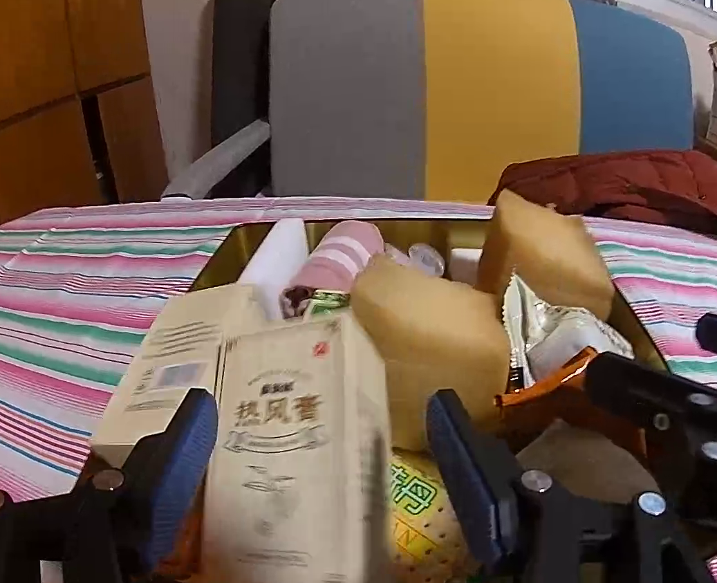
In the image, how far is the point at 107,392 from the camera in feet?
0.80

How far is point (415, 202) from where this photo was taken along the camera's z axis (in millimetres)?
485

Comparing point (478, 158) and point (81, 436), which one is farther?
point (478, 158)

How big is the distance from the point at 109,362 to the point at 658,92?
4.017 ft

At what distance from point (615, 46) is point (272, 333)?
1107mm

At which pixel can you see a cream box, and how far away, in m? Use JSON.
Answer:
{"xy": [296, 457], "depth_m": 0.116}

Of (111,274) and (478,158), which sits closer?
(111,274)

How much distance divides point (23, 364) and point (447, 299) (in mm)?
317

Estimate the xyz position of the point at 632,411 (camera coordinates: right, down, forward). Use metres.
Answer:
(0.082, 0.035, 0.104)

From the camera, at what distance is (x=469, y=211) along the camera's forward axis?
0.45m

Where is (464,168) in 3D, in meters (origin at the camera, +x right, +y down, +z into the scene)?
(0.249, -0.283, 0.939)

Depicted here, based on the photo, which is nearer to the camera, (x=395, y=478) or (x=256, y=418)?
(x=256, y=418)

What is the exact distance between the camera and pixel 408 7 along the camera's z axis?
83.2cm

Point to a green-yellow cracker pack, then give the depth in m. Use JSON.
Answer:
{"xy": [420, 512], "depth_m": 0.153}

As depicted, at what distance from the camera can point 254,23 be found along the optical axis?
94.0cm

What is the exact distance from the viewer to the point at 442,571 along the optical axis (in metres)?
0.13

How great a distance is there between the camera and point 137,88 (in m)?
1.10

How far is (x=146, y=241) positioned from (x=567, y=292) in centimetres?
41.2

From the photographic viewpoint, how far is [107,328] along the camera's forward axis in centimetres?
30.1
